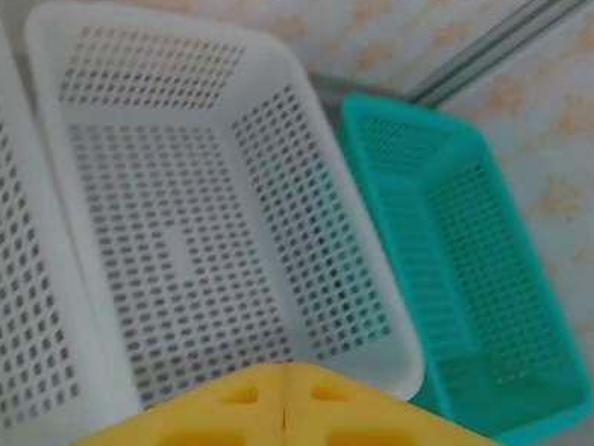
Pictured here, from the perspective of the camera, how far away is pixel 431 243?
76.4cm

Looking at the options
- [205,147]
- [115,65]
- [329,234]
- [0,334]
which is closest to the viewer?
[0,334]

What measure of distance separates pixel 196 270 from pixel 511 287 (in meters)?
0.386

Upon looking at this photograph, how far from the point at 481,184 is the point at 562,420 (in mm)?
281

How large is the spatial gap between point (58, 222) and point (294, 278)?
0.870 feet

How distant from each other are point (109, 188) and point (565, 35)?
0.534 meters

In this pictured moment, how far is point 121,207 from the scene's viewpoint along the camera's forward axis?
494 millimetres

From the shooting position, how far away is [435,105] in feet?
2.612

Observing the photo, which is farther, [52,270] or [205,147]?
[205,147]

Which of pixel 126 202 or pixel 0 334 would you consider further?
pixel 126 202

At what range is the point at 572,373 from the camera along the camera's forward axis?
656mm

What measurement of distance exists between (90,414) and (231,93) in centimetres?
35.2

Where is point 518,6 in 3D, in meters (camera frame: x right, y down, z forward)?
(0.260, -0.252, 0.684)

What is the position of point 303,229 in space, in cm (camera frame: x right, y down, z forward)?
(0.6, 0.6, 55.7)

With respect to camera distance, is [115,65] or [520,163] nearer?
[115,65]

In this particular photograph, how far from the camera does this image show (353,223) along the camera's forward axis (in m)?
0.529

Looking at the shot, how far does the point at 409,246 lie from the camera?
0.734 meters

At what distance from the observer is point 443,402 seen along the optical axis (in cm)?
49.4

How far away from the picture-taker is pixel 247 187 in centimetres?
58.8

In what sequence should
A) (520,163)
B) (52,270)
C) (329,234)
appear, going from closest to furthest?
1. (52,270)
2. (329,234)
3. (520,163)

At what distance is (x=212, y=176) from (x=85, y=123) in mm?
129

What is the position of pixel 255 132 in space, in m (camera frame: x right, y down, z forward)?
(-0.041, -0.090, 0.587)

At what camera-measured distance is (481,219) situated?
0.740 meters
